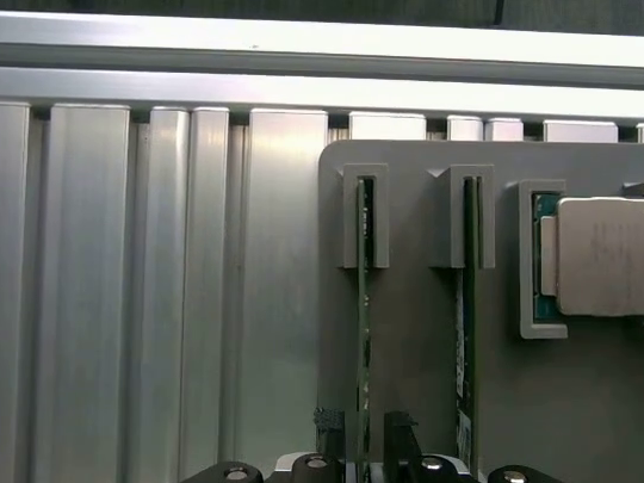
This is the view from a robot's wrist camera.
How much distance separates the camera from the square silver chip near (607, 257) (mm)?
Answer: The camera is 164 mm from the square silver chip near (607, 257).
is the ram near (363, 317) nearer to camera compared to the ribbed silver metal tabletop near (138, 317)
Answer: Yes
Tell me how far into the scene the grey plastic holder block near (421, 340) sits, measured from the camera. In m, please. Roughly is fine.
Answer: That's 0.18 m.
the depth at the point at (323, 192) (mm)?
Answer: 183 mm.
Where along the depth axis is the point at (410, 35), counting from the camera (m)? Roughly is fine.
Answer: Close to 0.19 m.
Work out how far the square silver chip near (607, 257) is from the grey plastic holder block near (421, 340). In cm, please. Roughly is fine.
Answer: Straight line: 7 cm.
